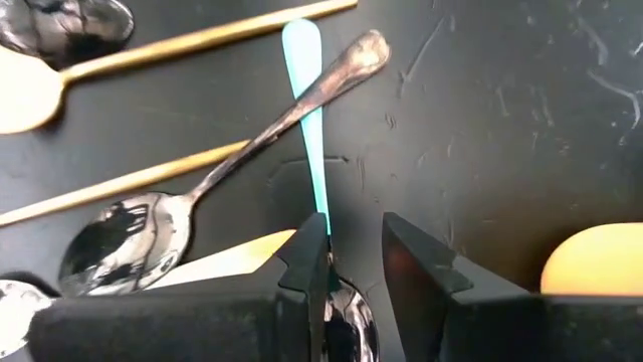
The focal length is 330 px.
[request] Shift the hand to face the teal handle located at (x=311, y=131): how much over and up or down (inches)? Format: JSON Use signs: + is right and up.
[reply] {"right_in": -0.6, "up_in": 0.9}
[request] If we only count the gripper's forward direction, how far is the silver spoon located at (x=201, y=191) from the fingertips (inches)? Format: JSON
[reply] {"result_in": 1.6}
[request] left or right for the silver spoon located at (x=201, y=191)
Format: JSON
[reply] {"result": "left"}
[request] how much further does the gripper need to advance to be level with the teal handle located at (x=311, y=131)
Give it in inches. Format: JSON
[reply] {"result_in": 2.1}
